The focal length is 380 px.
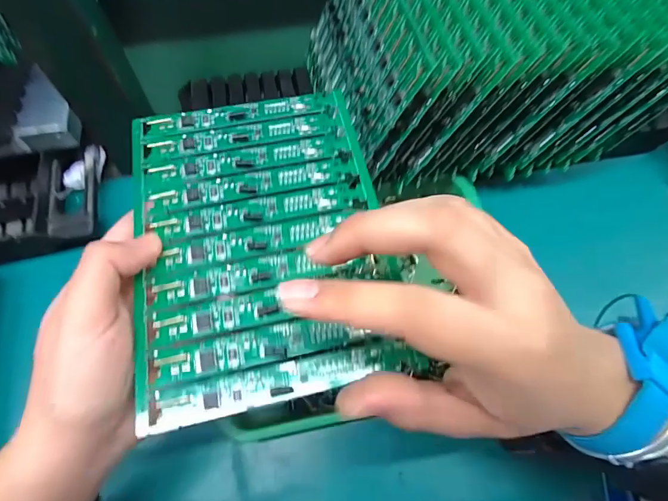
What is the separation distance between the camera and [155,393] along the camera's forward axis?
0.155 meters

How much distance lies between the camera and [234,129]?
215mm

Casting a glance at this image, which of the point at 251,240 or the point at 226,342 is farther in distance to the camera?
the point at 251,240

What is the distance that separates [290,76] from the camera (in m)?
0.351

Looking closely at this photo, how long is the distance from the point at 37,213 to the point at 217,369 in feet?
0.750

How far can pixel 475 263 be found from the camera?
115 millimetres

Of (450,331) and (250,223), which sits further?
(250,223)

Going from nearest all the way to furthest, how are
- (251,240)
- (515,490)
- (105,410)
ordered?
(105,410), (251,240), (515,490)

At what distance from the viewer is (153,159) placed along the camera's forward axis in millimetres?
205

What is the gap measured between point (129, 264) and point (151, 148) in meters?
0.076

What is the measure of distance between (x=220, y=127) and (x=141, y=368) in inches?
5.19

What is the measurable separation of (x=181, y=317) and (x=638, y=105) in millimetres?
310

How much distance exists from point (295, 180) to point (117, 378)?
12.1 cm

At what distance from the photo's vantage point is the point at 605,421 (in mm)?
154

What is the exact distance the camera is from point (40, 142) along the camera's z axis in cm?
30.2

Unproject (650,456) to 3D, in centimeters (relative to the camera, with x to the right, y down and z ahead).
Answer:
(13.5, 8.8, 16.3)

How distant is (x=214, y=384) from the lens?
6.16 inches

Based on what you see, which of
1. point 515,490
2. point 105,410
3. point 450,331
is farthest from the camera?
point 515,490

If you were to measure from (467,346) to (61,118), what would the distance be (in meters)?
0.337

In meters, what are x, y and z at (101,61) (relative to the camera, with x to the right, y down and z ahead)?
(-0.150, -0.122, 0.245)

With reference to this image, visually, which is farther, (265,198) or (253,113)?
(253,113)

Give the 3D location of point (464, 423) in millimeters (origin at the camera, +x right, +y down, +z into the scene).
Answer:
(46, 60, 133)

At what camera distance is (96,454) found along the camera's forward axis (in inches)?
6.18
